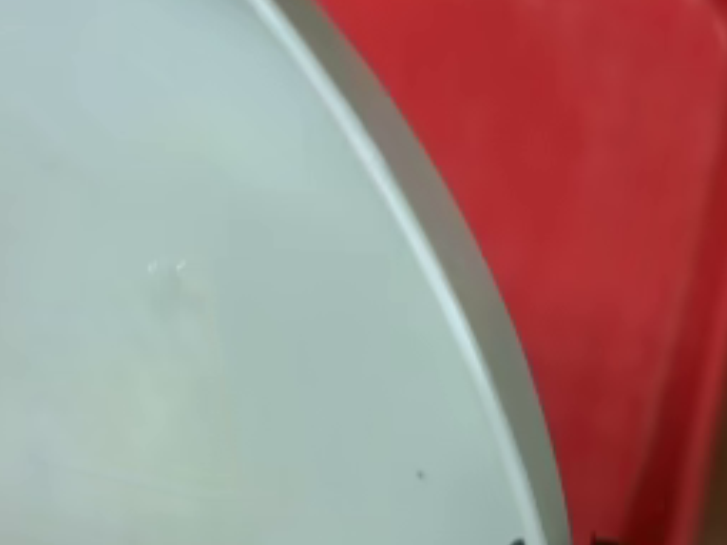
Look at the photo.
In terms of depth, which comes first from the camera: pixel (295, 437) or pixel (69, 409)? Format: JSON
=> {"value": "pixel (295, 437)"}
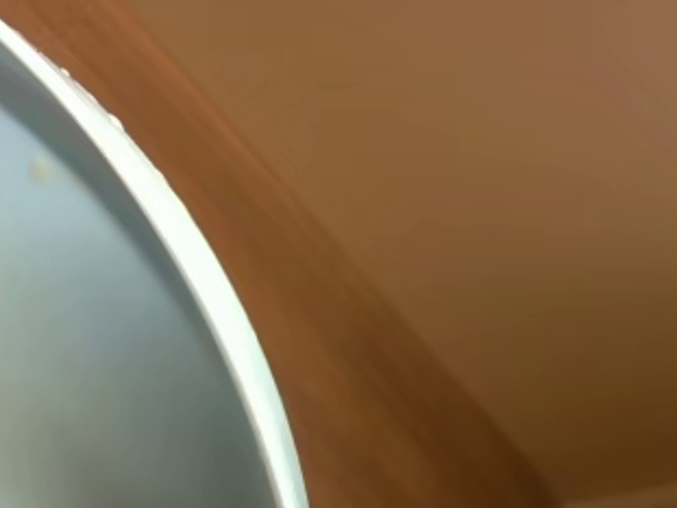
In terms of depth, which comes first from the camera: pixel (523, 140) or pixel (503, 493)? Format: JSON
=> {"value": "pixel (523, 140)"}
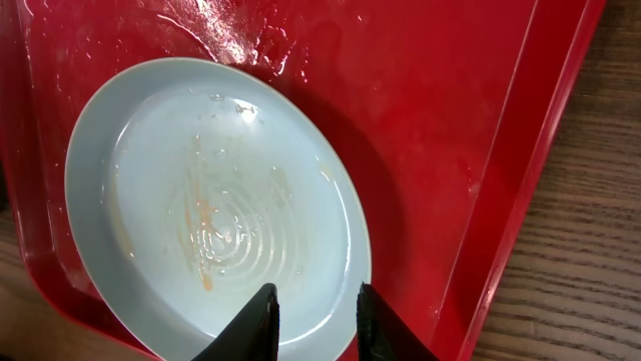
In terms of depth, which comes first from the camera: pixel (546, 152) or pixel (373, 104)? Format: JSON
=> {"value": "pixel (546, 152)"}
